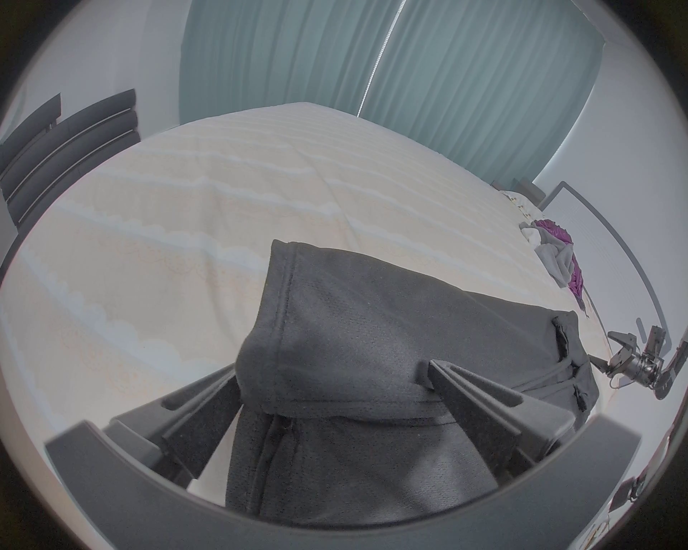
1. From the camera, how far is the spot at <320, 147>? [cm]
Around 29.9 centimetres.
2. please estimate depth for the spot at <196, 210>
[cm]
Around 12.8 centimetres.
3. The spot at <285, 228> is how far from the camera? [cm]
Around 14.5 centimetres.
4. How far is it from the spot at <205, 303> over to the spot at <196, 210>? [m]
Around 0.094 metres.
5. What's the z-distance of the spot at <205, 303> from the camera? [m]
Around 0.090 metres.
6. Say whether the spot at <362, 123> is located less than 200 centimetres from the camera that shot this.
Yes.
